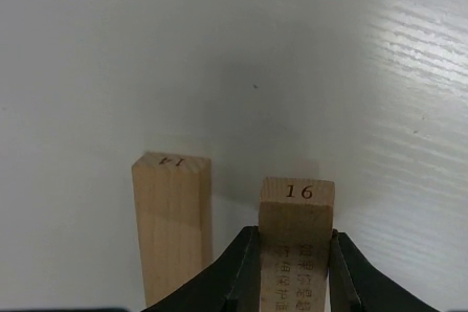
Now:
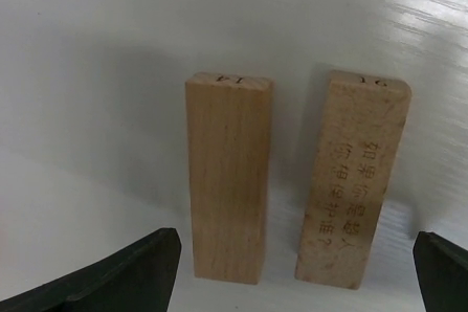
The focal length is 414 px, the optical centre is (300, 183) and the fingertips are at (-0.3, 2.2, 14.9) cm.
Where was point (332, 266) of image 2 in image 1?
out of view
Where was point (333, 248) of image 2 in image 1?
out of view
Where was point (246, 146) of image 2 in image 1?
[189, 222]
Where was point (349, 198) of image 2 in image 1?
[295, 284]
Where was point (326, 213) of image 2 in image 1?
[278, 296]
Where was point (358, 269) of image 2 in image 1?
out of view
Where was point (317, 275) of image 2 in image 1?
out of view
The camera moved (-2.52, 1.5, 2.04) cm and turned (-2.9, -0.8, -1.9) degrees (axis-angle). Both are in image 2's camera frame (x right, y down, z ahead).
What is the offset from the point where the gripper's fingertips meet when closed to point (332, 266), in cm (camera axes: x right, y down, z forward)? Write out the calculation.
In image 1: out of view, so can't triangulate
Depth: about 14.9 cm
Right of the camera = (x - centre x) * depth / focal length = (332 - 300) * 14.9 / 414 = 1.2 cm
Down from the camera = (y - centre y) * depth / focal length = (266 - 183) * 14.9 / 414 = 3.0 cm
From the fingertips = (right, down, depth) - fingertips = (1.2, 3.0, 14.9) - (-0.3, 2.2, 14.9) = (1.5, 0.8, 0.0) cm
Would the fingertips close on that exact spot? yes
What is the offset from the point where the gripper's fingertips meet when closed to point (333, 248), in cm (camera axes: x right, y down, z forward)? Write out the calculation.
In image 1: out of view, so can't triangulate
Depth: about 14.5 cm
Right of the camera = (x - centre x) * depth / focal length = (333 - 300) * 14.5 / 414 = 1.2 cm
Down from the camera = (y - centre y) * depth / focal length = (248 - 183) * 14.5 / 414 = 2.3 cm
From the fingertips = (right, down, depth) - fingertips = (1.2, 2.3, 14.5) - (-0.3, 2.2, 14.9) = (1.5, 0.1, -0.4) cm
Would the fingertips close on that exact spot? yes
